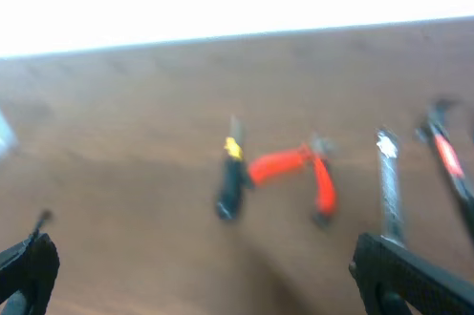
how far is the hammer at pixel (431, 131) in front of gripper along the direction its pointing
Use mm. Return JSON.
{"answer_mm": 236}

Is it a move to the right to line the TCP up with the hammer at pixel (431, 131)? Return JSON.
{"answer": true}

